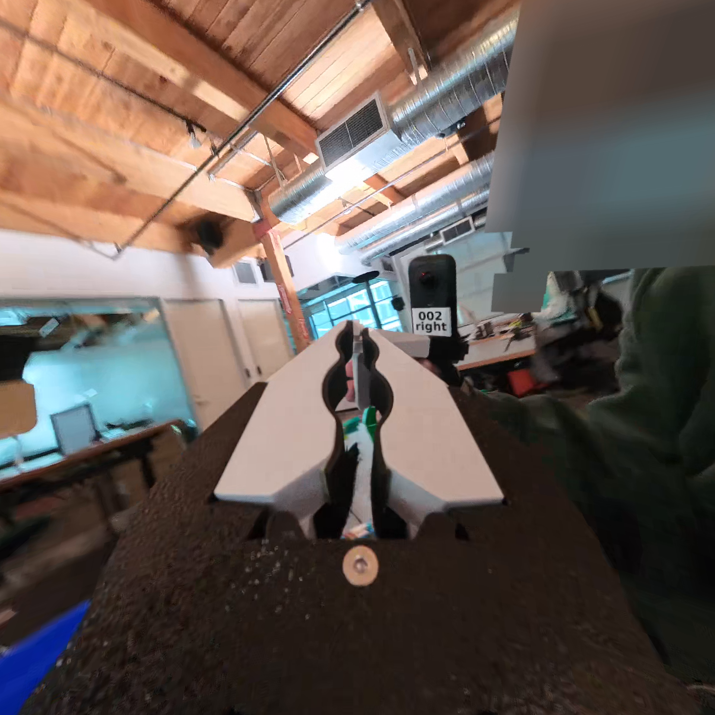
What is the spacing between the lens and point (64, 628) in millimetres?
281

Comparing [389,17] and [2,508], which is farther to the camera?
[389,17]

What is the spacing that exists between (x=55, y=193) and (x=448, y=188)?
4820 millimetres

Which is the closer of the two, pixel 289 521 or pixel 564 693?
pixel 564 693

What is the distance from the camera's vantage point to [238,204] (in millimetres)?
3840

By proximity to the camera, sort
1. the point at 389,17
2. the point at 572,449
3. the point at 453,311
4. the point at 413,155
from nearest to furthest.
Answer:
the point at 453,311 → the point at 572,449 → the point at 389,17 → the point at 413,155

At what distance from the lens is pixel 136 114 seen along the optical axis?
2.600 meters

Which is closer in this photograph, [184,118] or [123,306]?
[184,118]

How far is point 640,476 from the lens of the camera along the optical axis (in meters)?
0.290

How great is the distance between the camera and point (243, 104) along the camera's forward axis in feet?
7.910

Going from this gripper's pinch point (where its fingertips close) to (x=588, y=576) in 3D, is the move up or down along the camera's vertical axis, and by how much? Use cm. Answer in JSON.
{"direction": "down", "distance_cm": 5.3}

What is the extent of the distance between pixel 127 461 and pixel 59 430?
93.0 cm

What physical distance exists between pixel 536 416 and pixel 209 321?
4993mm

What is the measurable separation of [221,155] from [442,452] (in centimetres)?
427.2

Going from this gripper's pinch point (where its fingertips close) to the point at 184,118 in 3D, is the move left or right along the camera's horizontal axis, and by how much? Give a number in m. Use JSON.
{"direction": "left", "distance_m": 1.555}

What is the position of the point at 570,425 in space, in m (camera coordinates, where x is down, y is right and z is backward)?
(0.076, 0.238, -0.335)

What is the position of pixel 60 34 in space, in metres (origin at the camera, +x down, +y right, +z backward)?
(-2.085, -1.915, -1.934)

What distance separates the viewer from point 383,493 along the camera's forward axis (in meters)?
0.076

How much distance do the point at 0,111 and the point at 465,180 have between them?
481.3 cm

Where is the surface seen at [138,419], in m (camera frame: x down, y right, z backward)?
(0.753, -2.640, -3.620)

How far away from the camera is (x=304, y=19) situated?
226.7 centimetres

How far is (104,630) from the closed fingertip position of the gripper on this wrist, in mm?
127

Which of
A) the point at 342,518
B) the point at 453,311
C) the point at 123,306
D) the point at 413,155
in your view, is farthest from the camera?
the point at 413,155

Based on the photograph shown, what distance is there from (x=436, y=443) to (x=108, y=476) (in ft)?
14.772

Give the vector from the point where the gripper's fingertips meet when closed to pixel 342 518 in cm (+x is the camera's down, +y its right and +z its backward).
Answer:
(25.5, -2.3, -29.5)

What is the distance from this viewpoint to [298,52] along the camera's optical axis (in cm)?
250.0

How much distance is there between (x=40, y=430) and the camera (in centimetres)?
294.3
